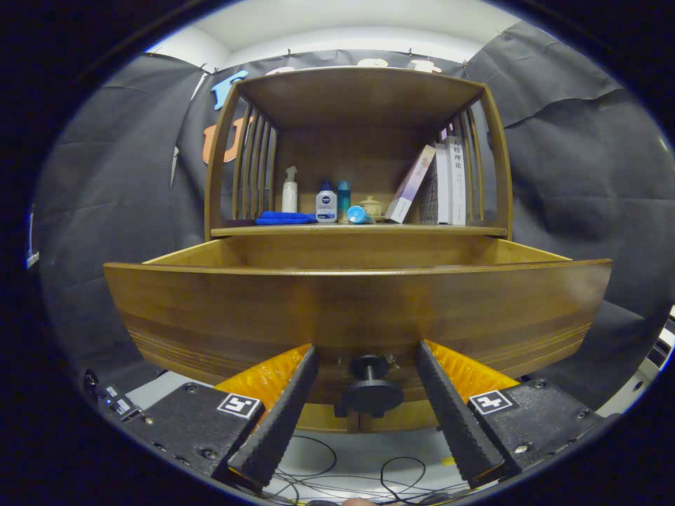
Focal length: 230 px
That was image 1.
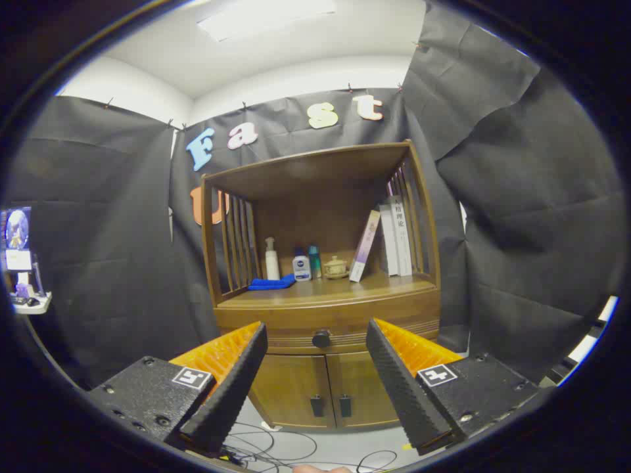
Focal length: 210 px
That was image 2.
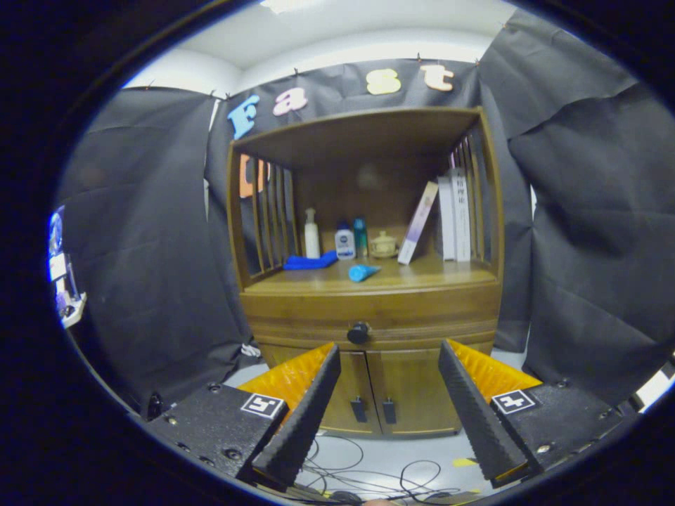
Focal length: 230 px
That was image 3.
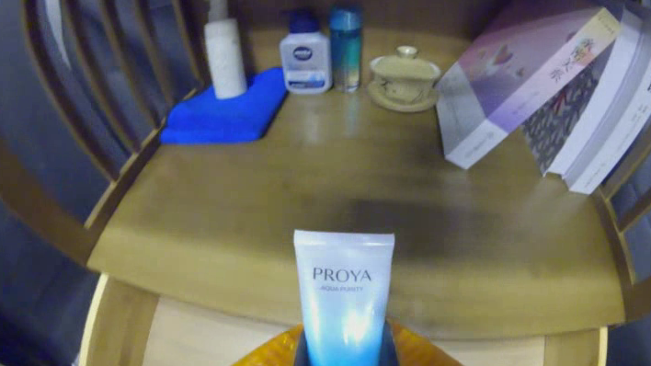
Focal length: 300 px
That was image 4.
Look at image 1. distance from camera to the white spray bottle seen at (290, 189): 63.2 cm
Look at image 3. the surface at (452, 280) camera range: 42.5 cm
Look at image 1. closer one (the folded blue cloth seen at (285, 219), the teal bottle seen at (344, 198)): the folded blue cloth
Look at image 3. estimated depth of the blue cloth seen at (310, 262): 74.9 cm
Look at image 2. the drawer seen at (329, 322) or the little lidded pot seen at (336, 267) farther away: the little lidded pot
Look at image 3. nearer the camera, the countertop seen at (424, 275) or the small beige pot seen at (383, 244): the countertop
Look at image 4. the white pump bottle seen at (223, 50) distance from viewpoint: 30.7 cm
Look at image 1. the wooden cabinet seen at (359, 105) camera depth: 48.8 cm
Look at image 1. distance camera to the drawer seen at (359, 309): 12.6 cm
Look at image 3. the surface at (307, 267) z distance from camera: 74.2 cm
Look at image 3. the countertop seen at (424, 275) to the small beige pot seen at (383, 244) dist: 27.8 cm
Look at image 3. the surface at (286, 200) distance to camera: 78.6 cm
